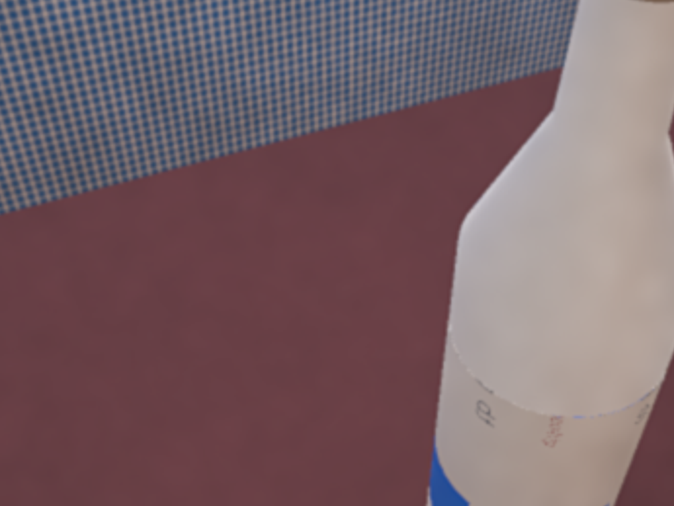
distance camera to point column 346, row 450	0.47 m.
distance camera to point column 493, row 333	0.30 m.
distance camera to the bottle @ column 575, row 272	0.27 m.
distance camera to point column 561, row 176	0.27 m.
